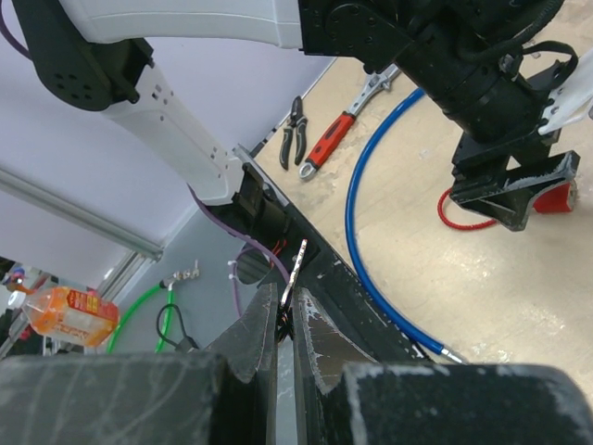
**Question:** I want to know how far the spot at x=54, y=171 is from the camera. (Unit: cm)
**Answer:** Estimated at 73.7 centimeters.

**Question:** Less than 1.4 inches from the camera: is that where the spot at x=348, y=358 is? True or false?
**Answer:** false

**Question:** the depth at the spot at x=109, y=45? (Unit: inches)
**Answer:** It's roughly 13.5 inches from the lens.

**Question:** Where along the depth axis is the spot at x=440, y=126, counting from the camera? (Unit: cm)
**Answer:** That's 55.0 centimeters.

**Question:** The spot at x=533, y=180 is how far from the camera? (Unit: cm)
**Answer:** That's 29.5 centimeters.

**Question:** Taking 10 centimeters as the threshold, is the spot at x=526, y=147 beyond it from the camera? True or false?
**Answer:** true

